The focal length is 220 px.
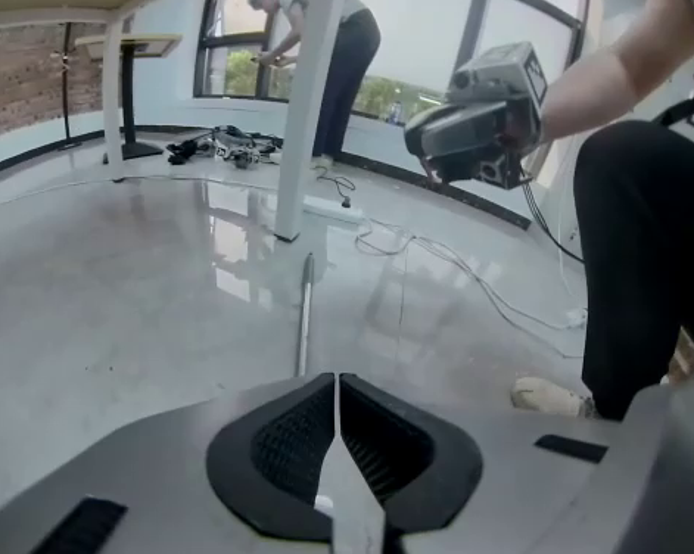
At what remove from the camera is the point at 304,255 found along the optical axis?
0.51m

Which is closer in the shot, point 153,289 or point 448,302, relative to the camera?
point 153,289

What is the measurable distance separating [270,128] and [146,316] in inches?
71.71

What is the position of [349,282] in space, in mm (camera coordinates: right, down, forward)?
(6, 11, 468)

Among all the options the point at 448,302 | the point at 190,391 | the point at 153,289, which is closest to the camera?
the point at 190,391

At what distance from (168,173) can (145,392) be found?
0.99 m

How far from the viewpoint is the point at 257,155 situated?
0.96m

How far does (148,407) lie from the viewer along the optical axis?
0.601ft

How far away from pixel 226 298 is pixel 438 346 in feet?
1.26

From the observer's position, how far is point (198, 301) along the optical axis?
0.33 metres

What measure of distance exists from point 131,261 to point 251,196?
459 millimetres

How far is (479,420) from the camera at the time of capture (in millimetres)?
279

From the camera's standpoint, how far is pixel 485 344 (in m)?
0.41

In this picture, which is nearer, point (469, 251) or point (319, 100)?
point (319, 100)

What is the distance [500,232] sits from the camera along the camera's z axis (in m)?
1.14

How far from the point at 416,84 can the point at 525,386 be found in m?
1.96

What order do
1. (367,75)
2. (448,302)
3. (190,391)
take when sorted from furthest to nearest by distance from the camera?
(367,75) → (448,302) → (190,391)

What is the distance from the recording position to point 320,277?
45.7cm

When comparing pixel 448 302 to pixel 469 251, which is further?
pixel 469 251

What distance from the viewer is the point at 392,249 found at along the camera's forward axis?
0.63 metres

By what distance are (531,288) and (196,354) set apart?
3.154 ft

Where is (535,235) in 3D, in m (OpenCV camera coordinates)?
(1.446, -0.309, 1.418)

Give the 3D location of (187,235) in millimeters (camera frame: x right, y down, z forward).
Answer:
(-383, -101, 457)
